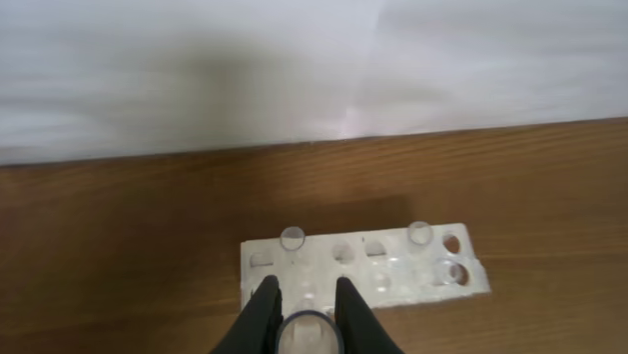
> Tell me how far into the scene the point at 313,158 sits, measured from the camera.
The camera sees the point at 313,158 at a depth of 378 mm.
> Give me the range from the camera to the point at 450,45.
The z-distance from the camera to the point at 450,45 is 283 mm.
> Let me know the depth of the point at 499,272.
The point at 499,272 has a depth from the camera of 337 mm.
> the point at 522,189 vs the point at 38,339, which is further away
Of the point at 522,189 and the point at 38,339, the camera is farther from the point at 522,189.
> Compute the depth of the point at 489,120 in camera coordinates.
The point at 489,120 appears at a camera distance of 401 mm.
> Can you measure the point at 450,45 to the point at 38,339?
Measured point to point, the point at 450,45 and the point at 38,339 are 443 mm apart.
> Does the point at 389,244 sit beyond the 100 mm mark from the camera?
Yes
